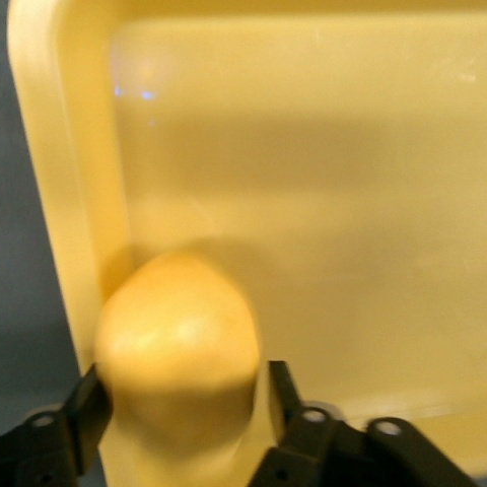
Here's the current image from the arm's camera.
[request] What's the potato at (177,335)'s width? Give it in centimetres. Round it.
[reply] 6 cm wide.
